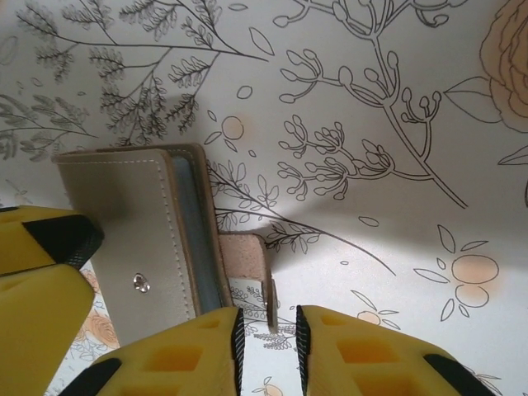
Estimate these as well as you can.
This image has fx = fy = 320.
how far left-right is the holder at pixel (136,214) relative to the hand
Left 49 mm.
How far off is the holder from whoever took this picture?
119 mm.
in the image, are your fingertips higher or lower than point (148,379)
Higher.
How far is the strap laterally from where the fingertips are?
Left 9 mm.
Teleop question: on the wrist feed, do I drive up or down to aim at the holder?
Up.
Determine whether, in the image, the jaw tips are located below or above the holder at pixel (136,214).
Below.
